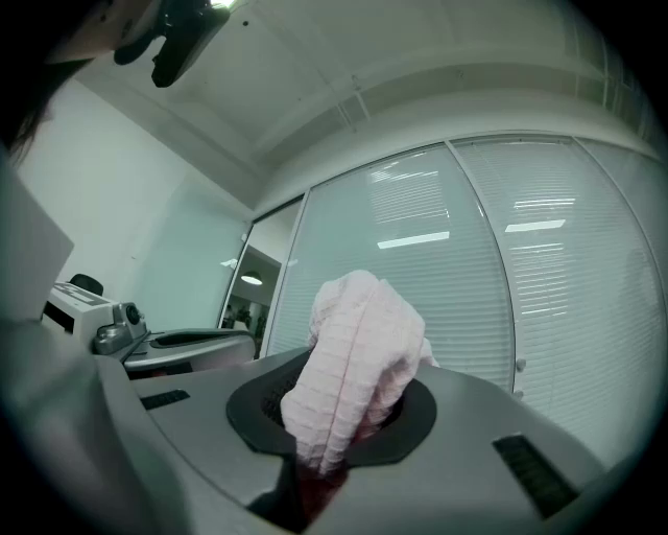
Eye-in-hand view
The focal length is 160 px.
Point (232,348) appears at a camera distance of 4 inches.
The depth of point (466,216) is 21 inches.
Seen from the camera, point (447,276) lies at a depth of 20 inches.
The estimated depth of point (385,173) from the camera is 35 inches.
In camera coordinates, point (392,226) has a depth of 28 inches.
